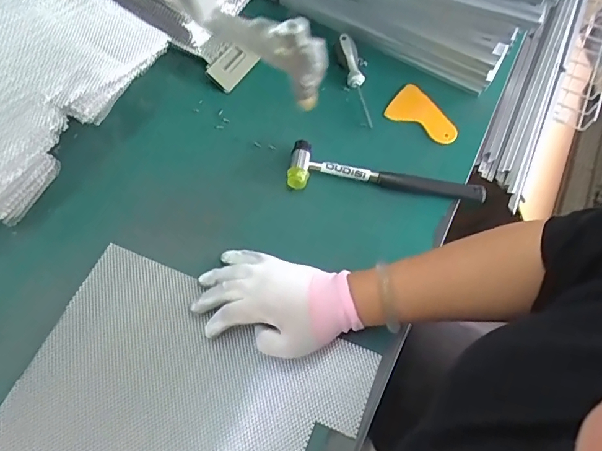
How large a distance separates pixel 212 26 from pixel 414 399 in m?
0.56

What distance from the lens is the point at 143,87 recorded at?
63.7 centimetres

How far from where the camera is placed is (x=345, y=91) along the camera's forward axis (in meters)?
0.66

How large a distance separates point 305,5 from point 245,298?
1.540 feet

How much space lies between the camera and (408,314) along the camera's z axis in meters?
0.46

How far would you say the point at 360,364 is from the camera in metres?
0.50

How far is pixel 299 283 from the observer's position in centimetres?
48.4

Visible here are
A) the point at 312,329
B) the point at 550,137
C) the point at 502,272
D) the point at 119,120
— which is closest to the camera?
the point at 502,272

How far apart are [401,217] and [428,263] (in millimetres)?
160

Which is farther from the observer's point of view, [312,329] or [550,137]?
[550,137]

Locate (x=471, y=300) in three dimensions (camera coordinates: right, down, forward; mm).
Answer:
(157, 70, 437)

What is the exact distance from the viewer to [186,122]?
2.080ft

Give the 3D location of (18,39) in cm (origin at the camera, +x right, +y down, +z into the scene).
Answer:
(-30.1, -19.8, 50.3)

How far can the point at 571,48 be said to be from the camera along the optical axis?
93.2 centimetres

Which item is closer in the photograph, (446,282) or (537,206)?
(446,282)

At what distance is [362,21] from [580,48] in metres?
0.57

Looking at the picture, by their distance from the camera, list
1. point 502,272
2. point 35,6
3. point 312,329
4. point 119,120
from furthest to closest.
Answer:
point 119,120 → point 35,6 → point 312,329 → point 502,272

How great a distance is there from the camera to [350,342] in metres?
0.50

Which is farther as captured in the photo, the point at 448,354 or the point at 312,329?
the point at 448,354

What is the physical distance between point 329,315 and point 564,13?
775 millimetres

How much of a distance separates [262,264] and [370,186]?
0.18 m

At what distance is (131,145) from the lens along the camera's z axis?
24.54 inches

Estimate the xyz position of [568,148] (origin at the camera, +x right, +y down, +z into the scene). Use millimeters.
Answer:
(553, -158, 976)
